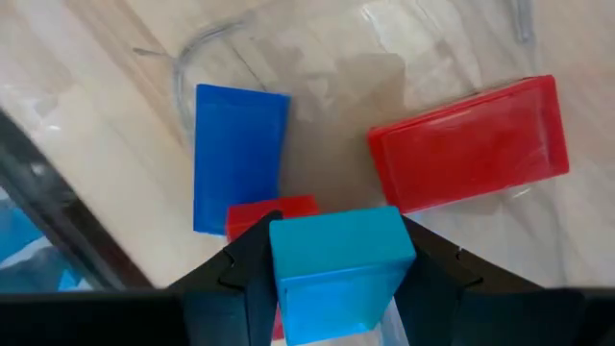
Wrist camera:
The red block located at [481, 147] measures 3.4cm across.
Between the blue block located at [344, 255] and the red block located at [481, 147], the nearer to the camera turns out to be the blue block.
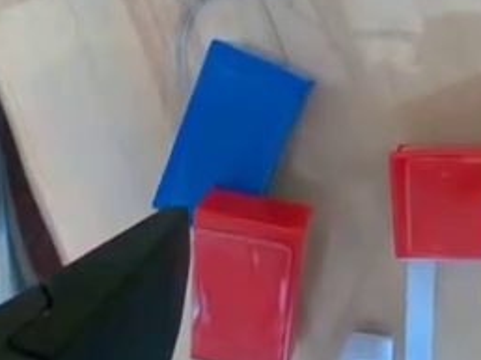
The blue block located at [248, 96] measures 3.5cm across.
